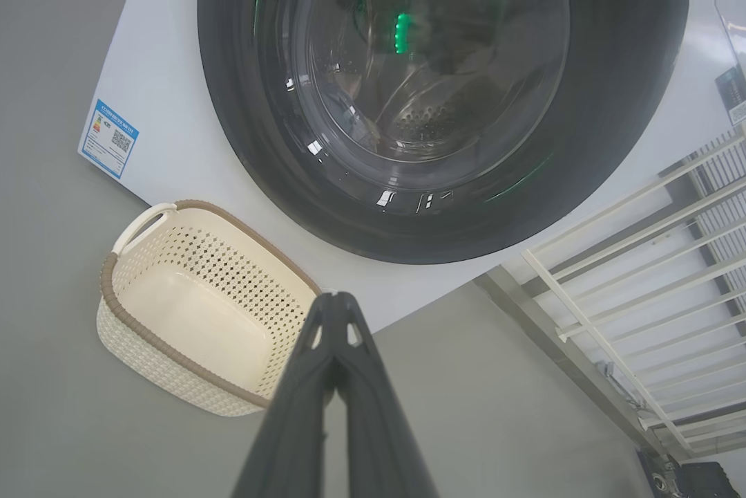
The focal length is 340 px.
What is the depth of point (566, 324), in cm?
185.8
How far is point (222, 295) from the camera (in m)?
0.593
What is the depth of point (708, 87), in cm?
33.7
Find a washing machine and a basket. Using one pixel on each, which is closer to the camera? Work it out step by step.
Washing machine: pixel (409, 132), depth ≈ 45.3 cm
Basket: pixel (207, 296), depth ≈ 58.2 cm
Compare the depths: 45.3 < 58.2
Closer to the camera: washing machine
